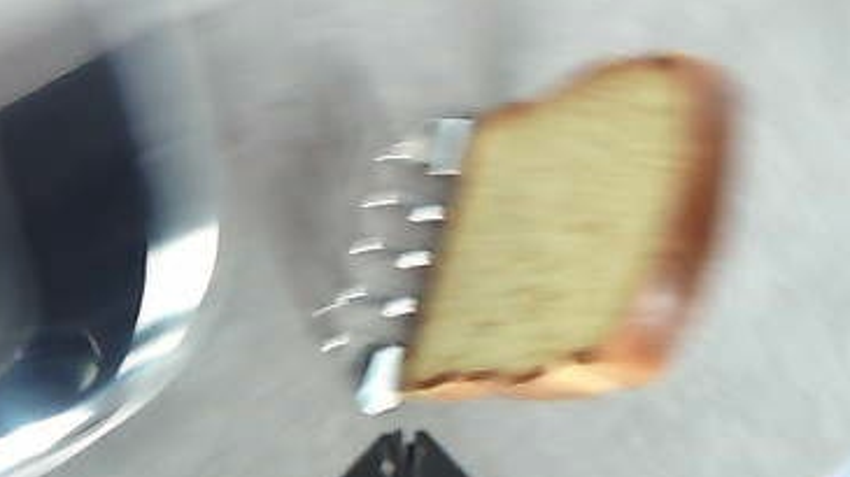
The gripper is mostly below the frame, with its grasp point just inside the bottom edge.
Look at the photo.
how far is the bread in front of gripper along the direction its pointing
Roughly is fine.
Around 6 inches to go.
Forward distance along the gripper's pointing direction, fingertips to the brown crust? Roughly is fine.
The brown crust: 6 inches.
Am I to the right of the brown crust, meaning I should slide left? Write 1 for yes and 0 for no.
0
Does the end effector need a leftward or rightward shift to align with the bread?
Should be right.
